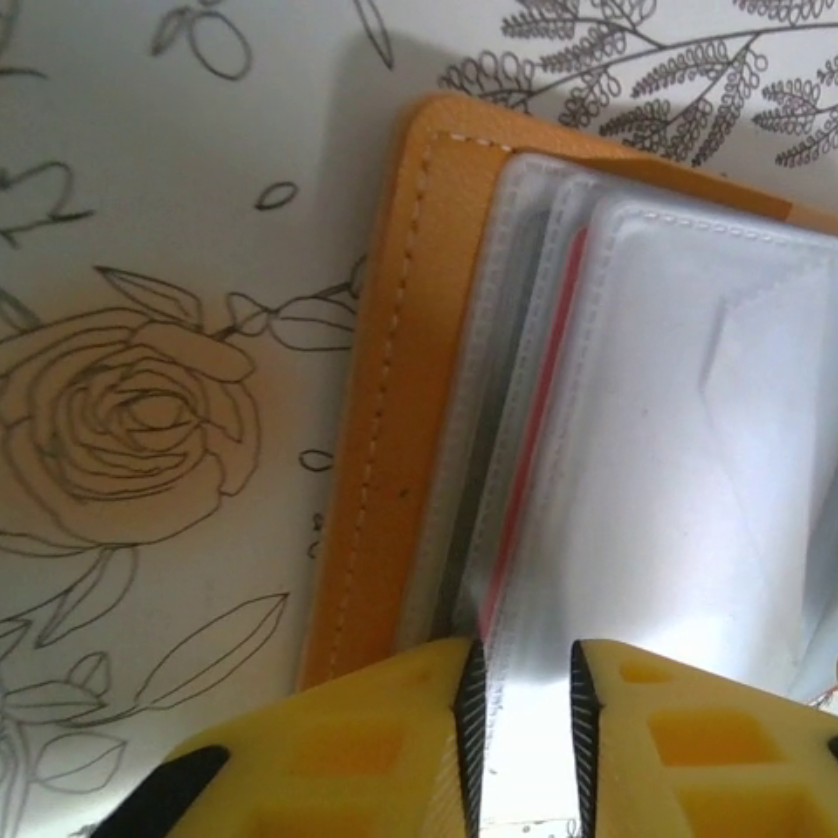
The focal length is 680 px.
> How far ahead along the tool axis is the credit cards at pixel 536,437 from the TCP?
0.7 cm.
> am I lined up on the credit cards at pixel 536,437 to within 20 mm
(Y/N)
N
